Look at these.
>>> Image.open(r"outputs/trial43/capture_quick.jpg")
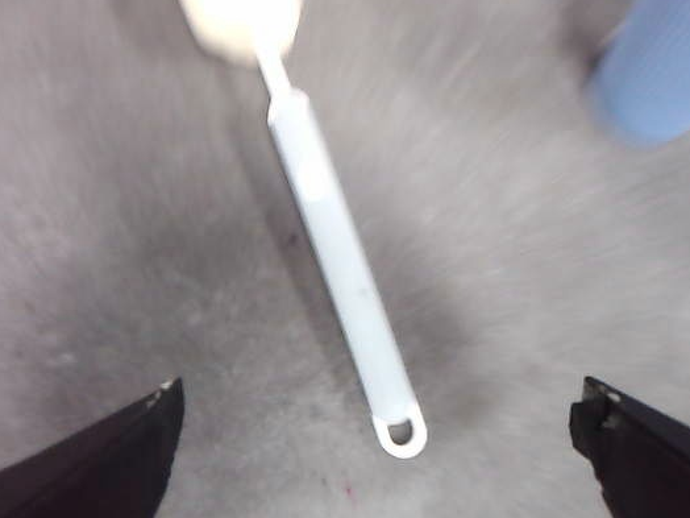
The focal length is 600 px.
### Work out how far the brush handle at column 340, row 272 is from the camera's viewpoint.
261 mm

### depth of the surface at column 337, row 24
328 mm

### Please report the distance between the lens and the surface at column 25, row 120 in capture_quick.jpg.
284 mm

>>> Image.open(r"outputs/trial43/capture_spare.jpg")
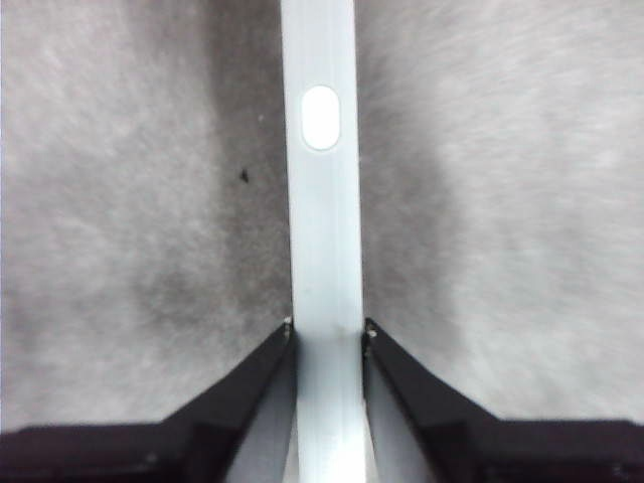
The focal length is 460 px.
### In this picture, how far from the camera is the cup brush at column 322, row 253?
115 mm

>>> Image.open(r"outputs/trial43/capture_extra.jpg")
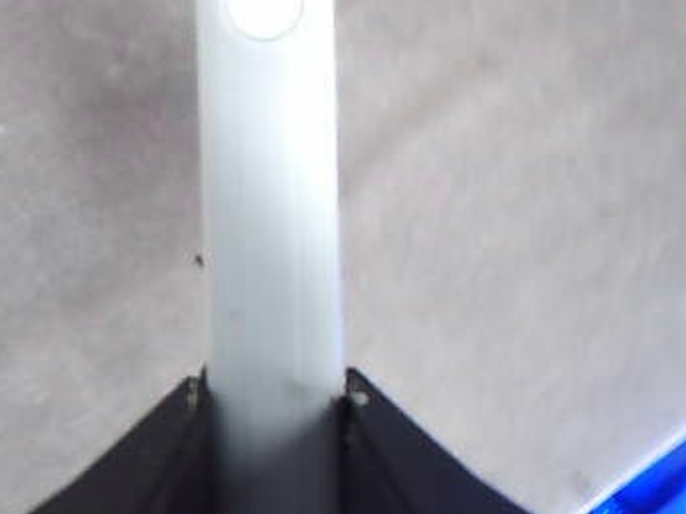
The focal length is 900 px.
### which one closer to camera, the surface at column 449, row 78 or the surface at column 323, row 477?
the surface at column 323, row 477

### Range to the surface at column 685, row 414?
341 mm

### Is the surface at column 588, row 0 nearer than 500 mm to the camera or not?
yes

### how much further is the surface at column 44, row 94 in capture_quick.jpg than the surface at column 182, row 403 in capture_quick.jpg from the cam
157 mm

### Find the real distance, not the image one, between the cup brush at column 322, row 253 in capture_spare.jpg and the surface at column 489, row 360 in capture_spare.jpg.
75 mm

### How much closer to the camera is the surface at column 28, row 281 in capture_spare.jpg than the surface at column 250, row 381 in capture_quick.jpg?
105 mm

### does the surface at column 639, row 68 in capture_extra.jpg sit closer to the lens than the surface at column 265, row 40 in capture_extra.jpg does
no

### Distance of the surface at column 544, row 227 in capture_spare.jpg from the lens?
151 mm

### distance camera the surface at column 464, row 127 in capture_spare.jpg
149 mm

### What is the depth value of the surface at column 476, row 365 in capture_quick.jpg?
261 mm

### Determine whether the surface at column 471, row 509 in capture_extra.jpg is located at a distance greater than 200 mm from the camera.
no

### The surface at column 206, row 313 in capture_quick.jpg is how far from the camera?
259 mm

